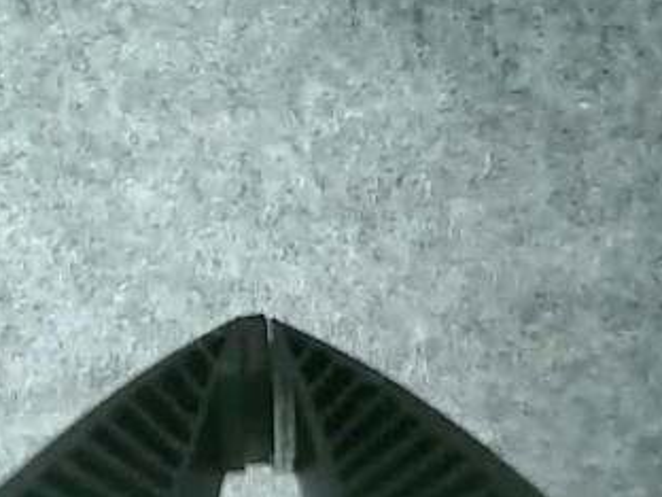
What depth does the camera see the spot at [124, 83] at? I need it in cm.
18.3
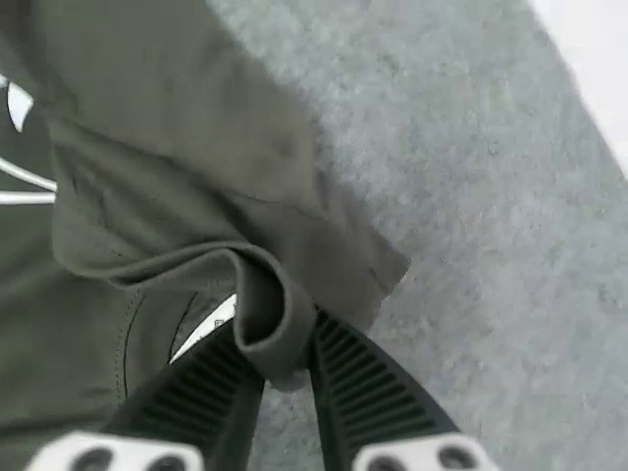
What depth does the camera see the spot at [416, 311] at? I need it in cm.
25.3
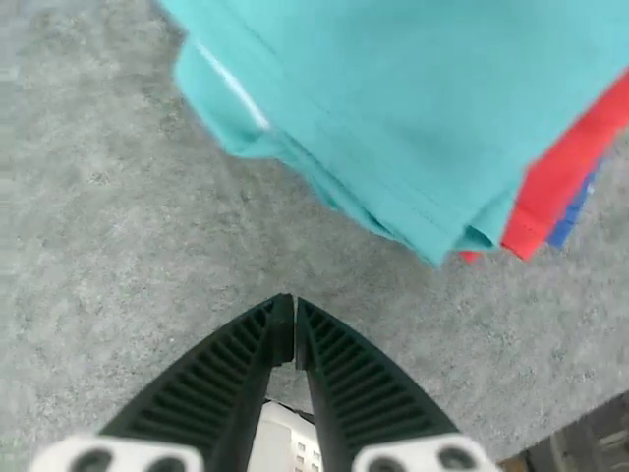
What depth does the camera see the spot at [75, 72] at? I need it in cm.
21.5
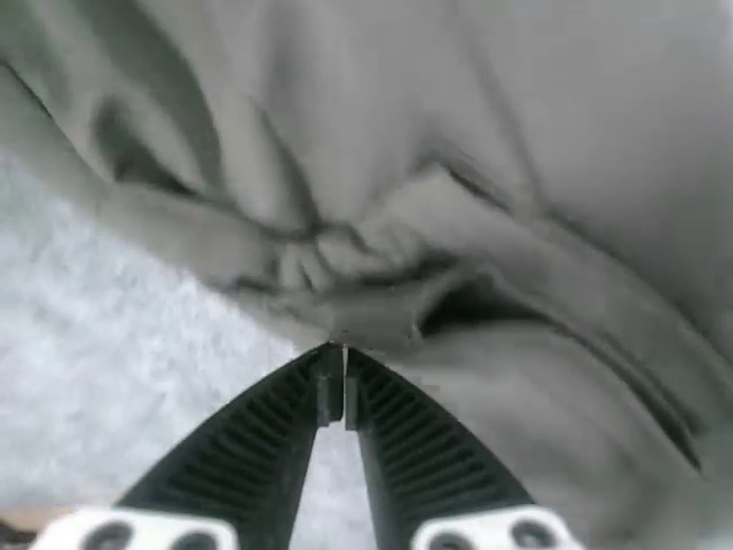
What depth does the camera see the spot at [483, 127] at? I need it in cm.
12.6
